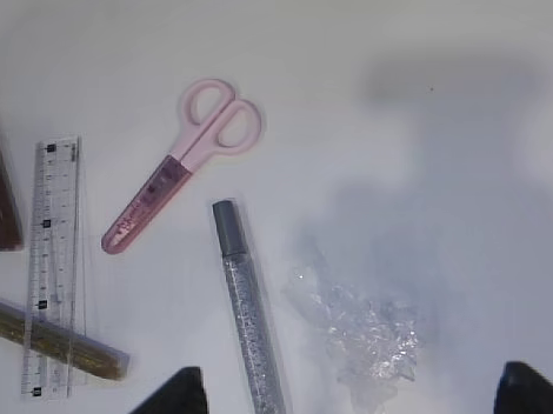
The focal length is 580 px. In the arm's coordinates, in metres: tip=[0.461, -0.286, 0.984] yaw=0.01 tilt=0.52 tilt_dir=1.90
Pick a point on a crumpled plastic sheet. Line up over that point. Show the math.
Crumpled plastic sheet: pixel (362, 335)
Where the gripper would land: (405, 328)
Offset right in the image ≈ -0.023 m
Offset up in the image ≈ -0.004 m
Image right, in the arm's axes = (cos(yaw), sin(yaw)) = (cos(0.01), sin(0.01)) = (1.000, 0.010)
Image up, in the arm's axes = (-sin(yaw), cos(yaw)) = (-0.010, 1.000)
Move = offset right * image right + offset up * image up = -0.023 * (1.000, 0.010) + (-0.004) * (-0.010, 1.000) = (-0.023, -0.004) m
Target = tip + move = (0.461, -0.286) + (-0.023, -0.004) = (0.438, -0.290) m
Distance to move = sqrt((-0.023)^2 + (-0.004)^2) = 0.023 m
Lined up before moving (within 0.02 m)? 0.023 >= 0.02, so no
